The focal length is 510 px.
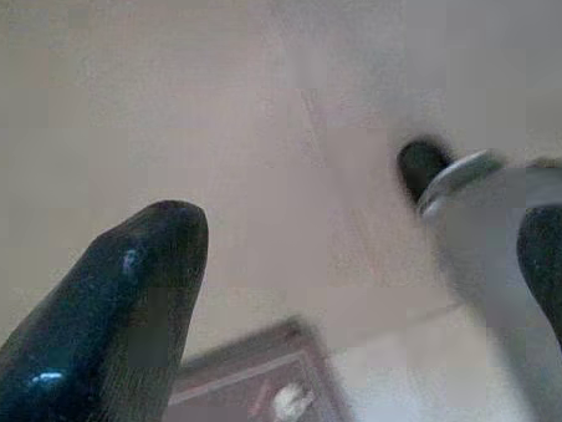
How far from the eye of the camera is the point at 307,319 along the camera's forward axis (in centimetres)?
64.6

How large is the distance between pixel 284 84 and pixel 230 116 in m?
0.075

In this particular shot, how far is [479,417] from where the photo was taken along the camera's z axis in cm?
64.8

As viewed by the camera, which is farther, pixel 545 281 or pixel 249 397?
pixel 249 397

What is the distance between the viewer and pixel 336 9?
1.898ft

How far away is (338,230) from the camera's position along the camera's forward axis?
0.625 meters

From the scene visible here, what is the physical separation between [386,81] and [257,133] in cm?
16.6

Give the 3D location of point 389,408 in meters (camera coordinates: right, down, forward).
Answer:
(0.141, 0.256, 0.655)

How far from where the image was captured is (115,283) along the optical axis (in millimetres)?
68

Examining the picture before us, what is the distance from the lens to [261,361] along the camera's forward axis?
0.656 m

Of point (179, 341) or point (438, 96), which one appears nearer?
point (179, 341)

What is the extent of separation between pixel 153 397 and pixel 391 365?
0.613 m

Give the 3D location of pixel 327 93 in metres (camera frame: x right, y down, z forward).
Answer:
(0.056, -0.140, 0.597)

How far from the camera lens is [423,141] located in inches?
23.31

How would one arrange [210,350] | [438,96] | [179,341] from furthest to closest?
[210,350] > [438,96] > [179,341]

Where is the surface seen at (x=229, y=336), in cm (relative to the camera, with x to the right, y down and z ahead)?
(-6.4, 15.9, 66.0)

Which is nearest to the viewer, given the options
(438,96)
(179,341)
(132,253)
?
(132,253)

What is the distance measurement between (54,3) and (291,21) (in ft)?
0.933

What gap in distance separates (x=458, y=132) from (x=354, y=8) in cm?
19.2

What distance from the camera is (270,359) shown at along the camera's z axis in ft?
2.148

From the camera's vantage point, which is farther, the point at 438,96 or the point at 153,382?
the point at 438,96

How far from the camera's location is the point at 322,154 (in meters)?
0.611

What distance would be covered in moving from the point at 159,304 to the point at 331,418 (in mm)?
639
